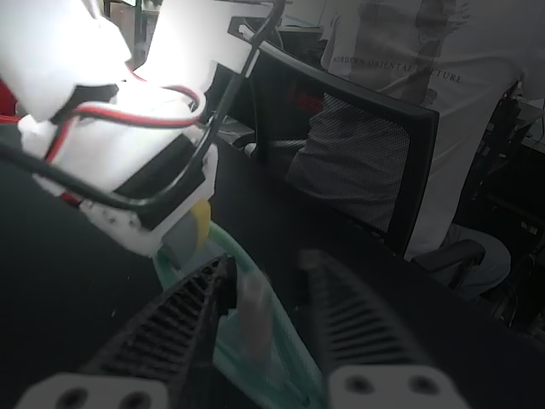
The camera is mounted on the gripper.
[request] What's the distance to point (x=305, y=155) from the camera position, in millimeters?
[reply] Close to 677 millimeters.
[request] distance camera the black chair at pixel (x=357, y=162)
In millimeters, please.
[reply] I'd say 594 millimeters.
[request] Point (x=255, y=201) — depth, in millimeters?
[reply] It's roughly 530 millimeters from the lens.
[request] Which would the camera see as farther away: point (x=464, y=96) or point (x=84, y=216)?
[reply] Point (x=464, y=96) is deeper.
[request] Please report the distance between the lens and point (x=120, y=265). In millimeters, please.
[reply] Close to 388 millimeters.
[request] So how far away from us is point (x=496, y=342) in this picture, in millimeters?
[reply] Roughly 421 millimeters.
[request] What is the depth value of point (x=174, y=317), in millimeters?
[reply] It's roughly 96 millimeters from the lens.
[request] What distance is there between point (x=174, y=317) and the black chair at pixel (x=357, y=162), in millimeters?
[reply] Roughly 531 millimeters.
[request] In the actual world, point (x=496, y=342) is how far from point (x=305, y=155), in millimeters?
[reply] Best guess: 392 millimeters.
